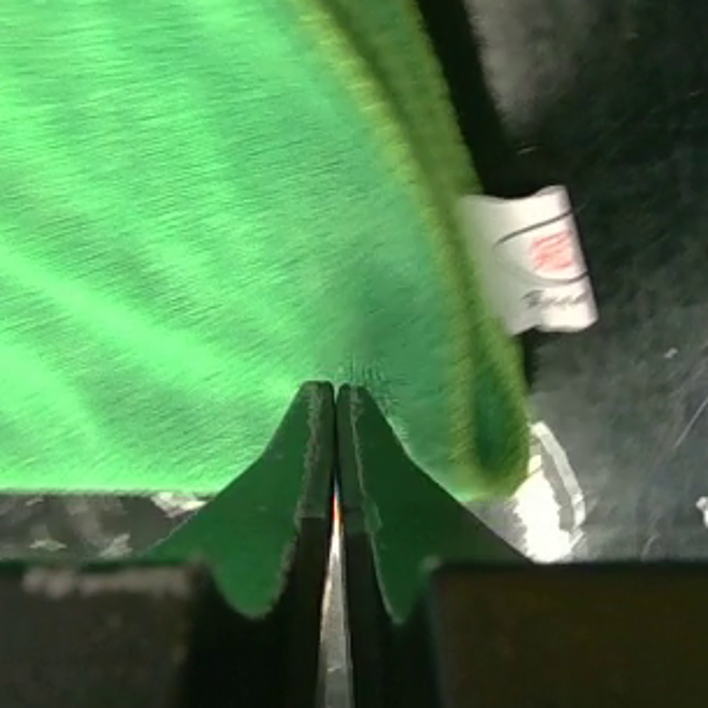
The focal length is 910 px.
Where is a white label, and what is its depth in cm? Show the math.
Location: (525, 242)
Edge pixels: (481, 274), (578, 249)
Span in the image = √((578 − 481)² + (274 − 249)²) = 100 px
Physical span ≈ 1.6 cm
Depth = focal length × physical span / span in the image = 910 × 1.6 / 100 = 14.6 cm
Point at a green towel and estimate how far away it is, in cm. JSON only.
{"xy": [29, 140], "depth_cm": 16.0}
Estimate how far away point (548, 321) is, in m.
0.15
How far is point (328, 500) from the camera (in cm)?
9.9
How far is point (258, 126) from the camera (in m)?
0.14
